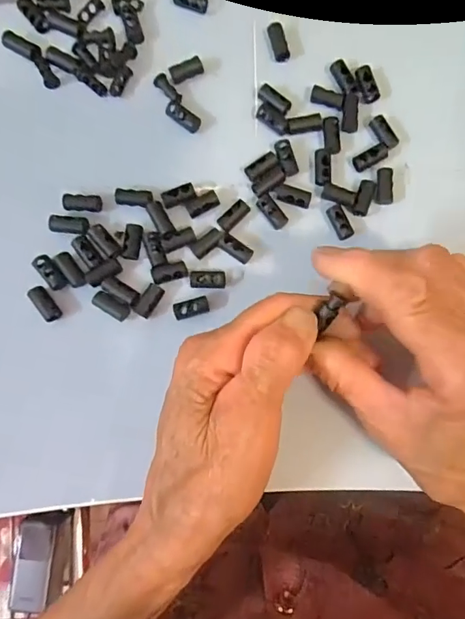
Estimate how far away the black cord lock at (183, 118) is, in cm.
25.0
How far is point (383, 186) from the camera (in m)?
0.245
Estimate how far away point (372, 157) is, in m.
0.246
